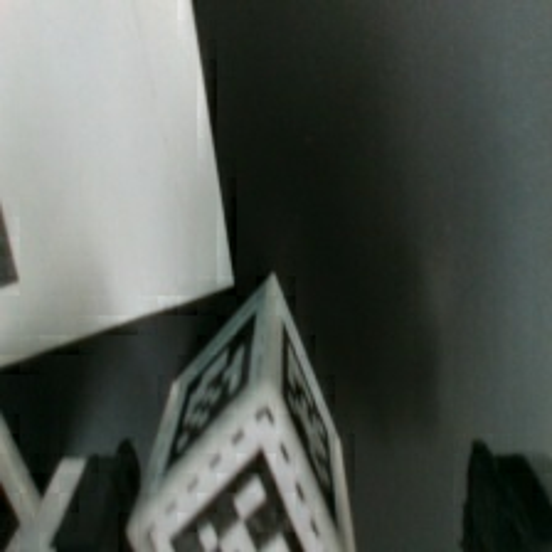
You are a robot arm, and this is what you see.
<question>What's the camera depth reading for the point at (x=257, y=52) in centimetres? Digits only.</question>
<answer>8.4</answer>
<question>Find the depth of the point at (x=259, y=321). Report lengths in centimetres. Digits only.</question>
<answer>8.1</answer>
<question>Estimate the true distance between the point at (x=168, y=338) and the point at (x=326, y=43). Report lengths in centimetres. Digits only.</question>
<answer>5.3</answer>
